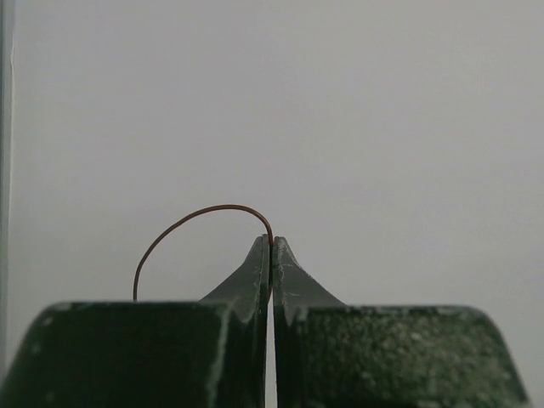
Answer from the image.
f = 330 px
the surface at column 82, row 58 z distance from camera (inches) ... 14.4
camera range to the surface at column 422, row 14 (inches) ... 13.9
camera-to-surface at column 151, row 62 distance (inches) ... 14.4
